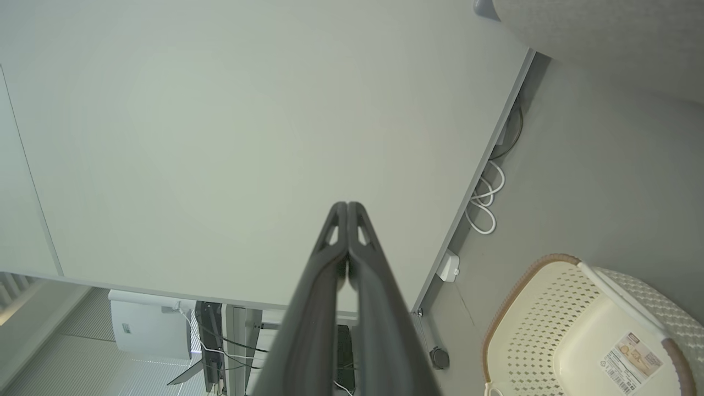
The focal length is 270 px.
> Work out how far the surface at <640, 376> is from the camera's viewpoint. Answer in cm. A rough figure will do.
35 centimetres.
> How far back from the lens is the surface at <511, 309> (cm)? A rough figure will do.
46 centimetres.
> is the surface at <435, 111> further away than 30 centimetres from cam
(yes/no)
Yes.
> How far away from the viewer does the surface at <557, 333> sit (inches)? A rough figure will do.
19 inches.
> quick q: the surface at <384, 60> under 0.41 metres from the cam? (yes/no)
No.
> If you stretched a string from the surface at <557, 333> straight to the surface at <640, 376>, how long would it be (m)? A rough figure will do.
0.12 metres.
